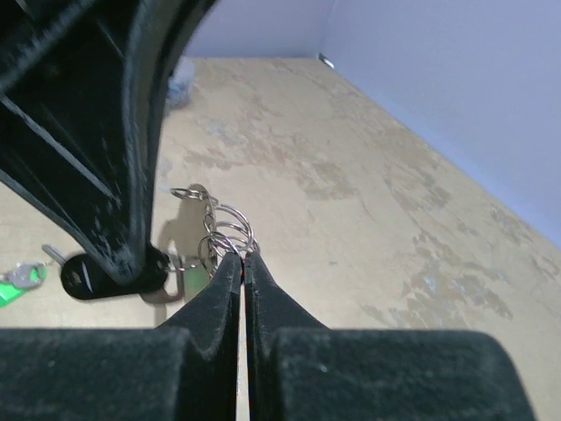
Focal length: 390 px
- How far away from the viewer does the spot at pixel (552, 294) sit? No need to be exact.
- 0.47 m
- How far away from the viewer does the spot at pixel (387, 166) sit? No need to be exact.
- 0.58 m
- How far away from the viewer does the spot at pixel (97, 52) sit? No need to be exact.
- 0.12 m
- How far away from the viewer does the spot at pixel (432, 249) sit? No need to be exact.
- 0.47 m
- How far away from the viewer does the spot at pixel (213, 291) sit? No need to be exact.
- 0.10 m
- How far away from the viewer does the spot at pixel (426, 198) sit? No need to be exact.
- 0.55 m
